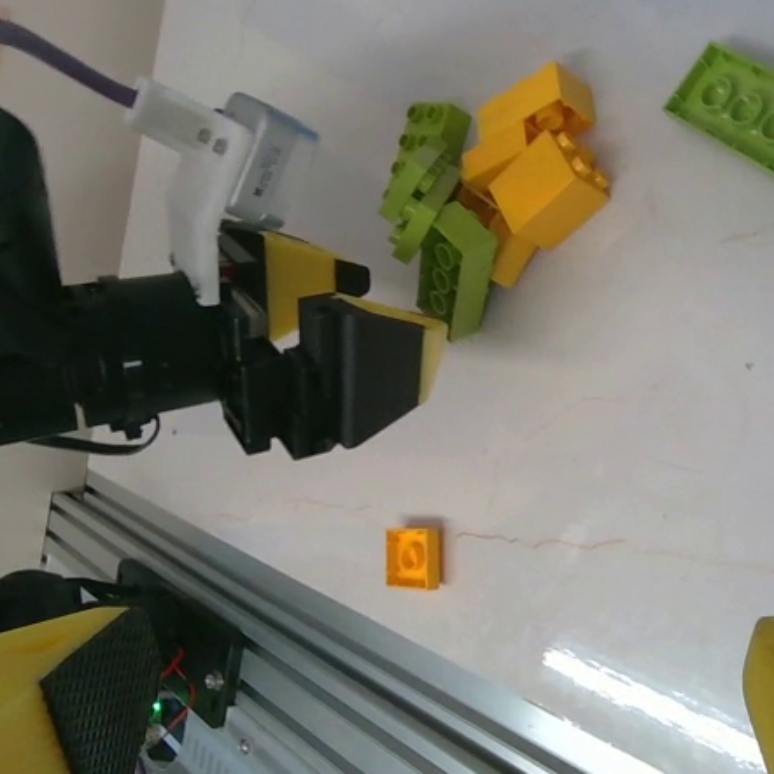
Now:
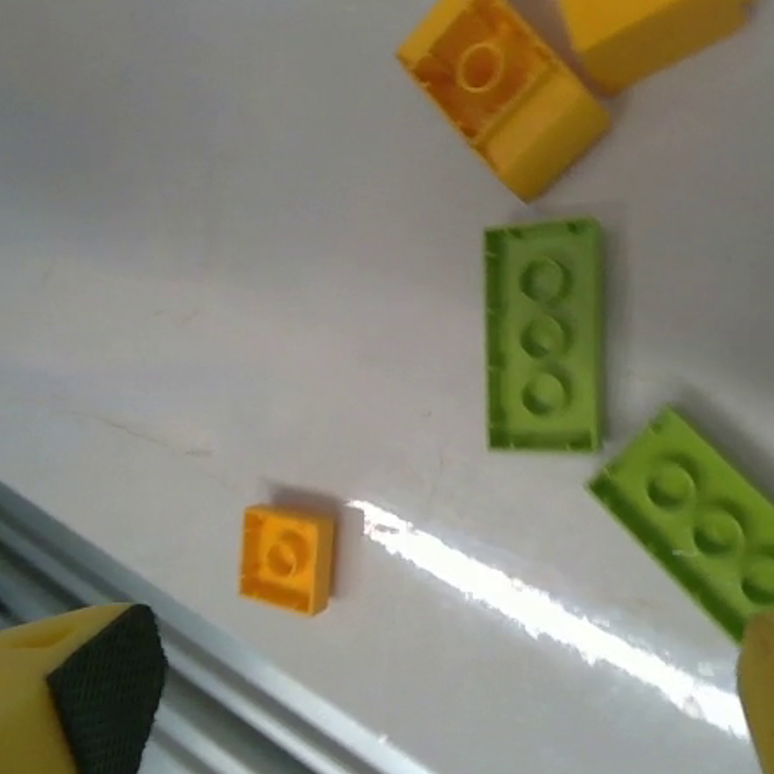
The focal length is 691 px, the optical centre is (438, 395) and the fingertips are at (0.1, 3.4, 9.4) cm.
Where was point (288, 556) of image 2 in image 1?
[413, 556]
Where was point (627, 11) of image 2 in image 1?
[526, 210]
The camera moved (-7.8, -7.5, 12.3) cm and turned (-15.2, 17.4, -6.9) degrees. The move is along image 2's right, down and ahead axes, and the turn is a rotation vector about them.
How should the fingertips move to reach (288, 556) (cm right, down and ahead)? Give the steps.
In image 1: (413, 556)
Lens distortion: small
Corrected for the turn = (413, 556) rotated by (15.2, -17.4, 6.9) degrees = (187, 356)
Disparity in y = 356 - 556 = -200 px
Pixels from centre = 356 - 395 = -39 px
Depth = (focal length * move down - pixels from centre * move ahead) / disparity = (691 * (-7.5) - (-39) * 12.3) / (-200) = (-5182.5 - (-479.7)) / (-200) = -4702.8 / (-200) = 23.5 cm
Right of the camera = (x - centre x) * depth / focal length = (288 - 438) * 23.5 / 691 = -5.1 cm
Down from the camera = (y - centre y) * depth / focal length = (556 - 395) * 23.5 / 691 = 5.5 cm
Offset = (right, down, depth) - fingertips = (-5.1, 5.5, 23.5) - (0.1, 3.4, 9.4) = (-5.2, 2.1, 14.1) cm
Would the fingertips close on that exact spot? no
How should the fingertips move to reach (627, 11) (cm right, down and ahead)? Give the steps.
In image 1: (526, 210)
Lens distortion: small
Corrected for the turn = (526, 210) rotated by (15.2, -17.4, 6.9) degrees = (348, -8)
Disparity in x = 348 - 627 = -279 px
Pixels from centre = 348 - 438 = -90 px
Depth = (focal length * move right - pixels from centre * move ahead) / disparity = (691 * (-7.8) - (-90) * 12.3) / (-279) = (-5389.8 - (-1107)) / (-279) = -4282.8 / (-279) = 15.4 cm
Right of the camera ~ 4.3 cm
Down from the camera ~ -8.7 cm
Offset = (right, down, depth) - fingertips = (4.3, -8.7, 15.4) - (0.1, 3.4, 9.4) = (4.2, -12.1, 6.0) cm
Would the fingertips close on that exact spot? no
